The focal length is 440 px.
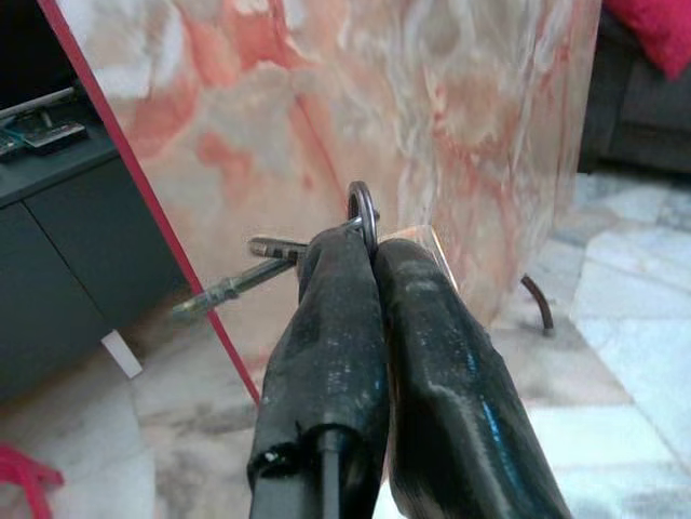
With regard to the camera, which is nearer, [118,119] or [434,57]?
[118,119]

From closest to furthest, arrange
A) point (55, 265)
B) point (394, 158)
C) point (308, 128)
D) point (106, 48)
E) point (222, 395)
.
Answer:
point (106, 48), point (308, 128), point (394, 158), point (55, 265), point (222, 395)

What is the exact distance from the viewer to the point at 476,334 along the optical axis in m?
0.062

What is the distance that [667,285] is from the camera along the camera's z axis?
1.066 meters

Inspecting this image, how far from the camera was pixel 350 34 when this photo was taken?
0.982 feet

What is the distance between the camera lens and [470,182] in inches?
20.59

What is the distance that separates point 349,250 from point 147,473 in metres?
1.018

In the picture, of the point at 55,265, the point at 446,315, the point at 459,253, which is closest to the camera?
the point at 446,315

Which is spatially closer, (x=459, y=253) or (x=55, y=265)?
(x=459, y=253)

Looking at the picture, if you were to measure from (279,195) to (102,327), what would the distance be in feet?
2.521

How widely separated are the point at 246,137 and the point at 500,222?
488 mm

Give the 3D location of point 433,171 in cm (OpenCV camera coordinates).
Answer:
(9.2, -8.2, 44.5)

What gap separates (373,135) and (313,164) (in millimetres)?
71

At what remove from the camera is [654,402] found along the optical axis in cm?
84.8

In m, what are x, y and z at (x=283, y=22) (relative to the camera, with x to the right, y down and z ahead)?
(-0.035, -0.135, 0.255)

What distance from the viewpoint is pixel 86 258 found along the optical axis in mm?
815

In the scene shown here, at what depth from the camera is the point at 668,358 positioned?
91.7cm

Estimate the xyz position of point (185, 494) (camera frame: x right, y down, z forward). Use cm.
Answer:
(-30.9, 47.5, 84.6)

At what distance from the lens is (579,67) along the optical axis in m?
0.749

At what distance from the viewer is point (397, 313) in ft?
0.217

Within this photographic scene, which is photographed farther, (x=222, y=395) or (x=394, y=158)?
(x=222, y=395)

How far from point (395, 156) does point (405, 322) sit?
13.24 inches

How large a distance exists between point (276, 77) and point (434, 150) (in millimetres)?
217
